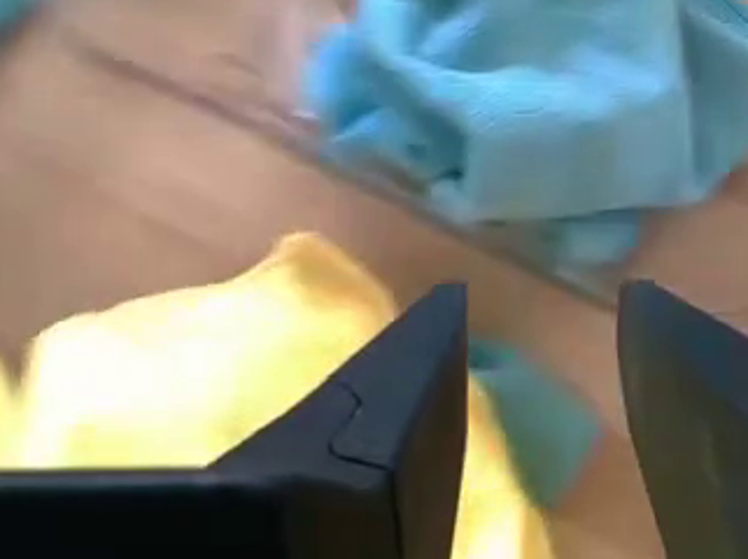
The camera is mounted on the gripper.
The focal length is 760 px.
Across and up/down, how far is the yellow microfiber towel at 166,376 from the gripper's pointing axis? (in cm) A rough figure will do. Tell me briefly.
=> Move 11 cm left and 8 cm down.
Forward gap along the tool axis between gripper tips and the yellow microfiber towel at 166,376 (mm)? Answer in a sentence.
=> Only counting the approach direction, the yellow microfiber towel at 166,376 is forward of the fingertip plane by 101 mm.
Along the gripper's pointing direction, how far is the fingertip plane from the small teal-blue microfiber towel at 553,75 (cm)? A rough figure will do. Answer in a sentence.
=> The forward offset of the small teal-blue microfiber towel at 553,75 from the gripper's fingertips along the gripper's axis is 13 cm.
